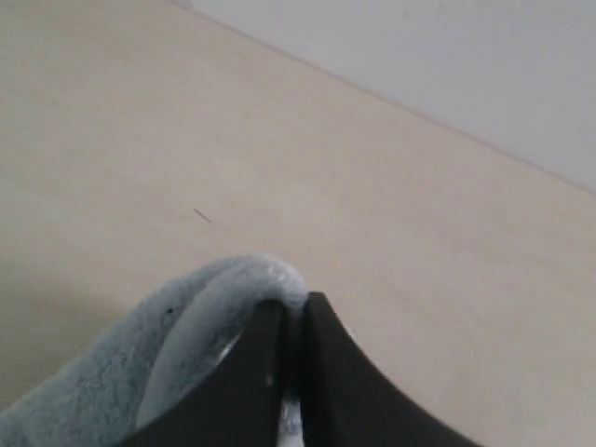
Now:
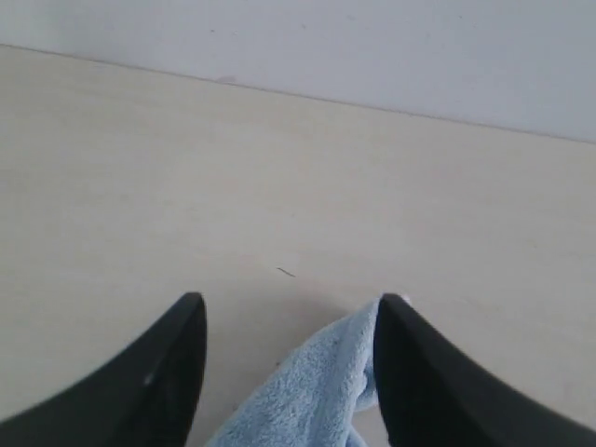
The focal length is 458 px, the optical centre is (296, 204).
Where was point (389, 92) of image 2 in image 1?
[357, 56]
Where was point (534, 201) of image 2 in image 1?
[469, 202]
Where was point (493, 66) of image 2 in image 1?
[466, 56]
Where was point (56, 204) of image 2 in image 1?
out of view
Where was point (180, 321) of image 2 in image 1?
on the gripper
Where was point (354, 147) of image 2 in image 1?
[309, 104]
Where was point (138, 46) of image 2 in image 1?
out of view
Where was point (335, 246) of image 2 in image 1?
[270, 201]
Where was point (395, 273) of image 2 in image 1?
[326, 242]
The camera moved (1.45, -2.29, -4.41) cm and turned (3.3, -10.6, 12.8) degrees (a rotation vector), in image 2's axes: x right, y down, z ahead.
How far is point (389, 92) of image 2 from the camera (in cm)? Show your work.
Same point in image 1: (357, 56)
Lens distortion: small
With the camera's turn undone = (357, 56) rotated by (-3.3, 10.6, -12.8) degrees = (411, 60)
Disparity in y = 60 - 92 = -32 px
Pixels from centre = 60 - 204 = -144 px
Depth = (focal length * move down - pixels from centre * move ahead) / disparity = (458 * (-2.29) - (-144) * (-4.41)) / (-32) = (-1048.82 - 635.04) / (-32) = -1683.86 / (-32) = 52.6 cm
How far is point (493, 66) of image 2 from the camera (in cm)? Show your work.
Same point in image 1: (466, 56)
Lens distortion: small
With the camera's turn undone = (466, 56) rotated by (-3.3, 10.6, -12.8) degrees = (527, 28)
Disparity in y = 28 - 66 = -38 px
Pixels from centre = 28 - 204 = -176 px
Depth = (focal length * move down - pixels from centre * move ahead) / disparity = (458 * (-2.29) - (-176) * (-4.41)) / (-38) = (-1048.82 - 776.16) / (-38) = -1824.98 / (-38) = 48.0 cm
